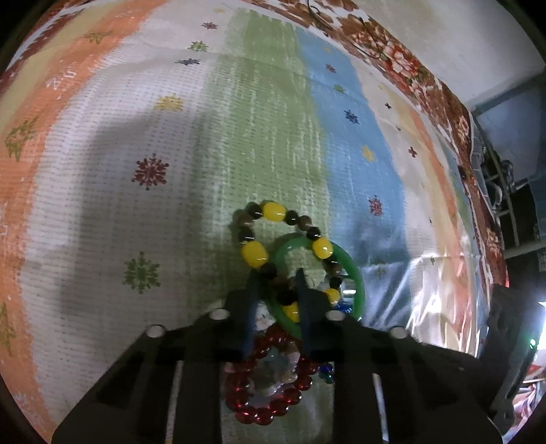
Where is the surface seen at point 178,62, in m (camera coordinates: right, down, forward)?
(-0.088, -0.146, 0.130)

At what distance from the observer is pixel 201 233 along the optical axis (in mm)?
114

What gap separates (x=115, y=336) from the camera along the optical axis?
2.95 inches

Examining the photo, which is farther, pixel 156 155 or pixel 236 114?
pixel 236 114

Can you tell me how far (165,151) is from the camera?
112mm

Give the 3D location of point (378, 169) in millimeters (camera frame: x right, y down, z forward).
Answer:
(115, -63, 211)

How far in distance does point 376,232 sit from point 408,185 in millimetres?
121

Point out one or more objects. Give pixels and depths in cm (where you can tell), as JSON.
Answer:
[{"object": "dark red bead bracelet", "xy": [266, 410]}, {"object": "striped cloth", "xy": [273, 119], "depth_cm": 15.9}, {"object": "yellow-and-brown bead bracelet", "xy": [254, 254]}, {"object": "green bangle", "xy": [355, 273]}, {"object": "metal rack", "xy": [498, 184]}]

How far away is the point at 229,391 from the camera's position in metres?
0.088

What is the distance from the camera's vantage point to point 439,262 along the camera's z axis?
0.253 m

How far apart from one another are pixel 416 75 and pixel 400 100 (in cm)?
34.8

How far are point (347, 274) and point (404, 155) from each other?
23.3 centimetres

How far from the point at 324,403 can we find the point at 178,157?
8.23 inches

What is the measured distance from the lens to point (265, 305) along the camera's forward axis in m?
0.117

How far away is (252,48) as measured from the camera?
0.179 m

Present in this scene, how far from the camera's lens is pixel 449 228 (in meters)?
0.308

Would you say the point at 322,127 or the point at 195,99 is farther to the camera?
the point at 322,127

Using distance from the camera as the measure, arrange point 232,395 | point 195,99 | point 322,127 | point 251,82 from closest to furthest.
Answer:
point 232,395
point 195,99
point 251,82
point 322,127
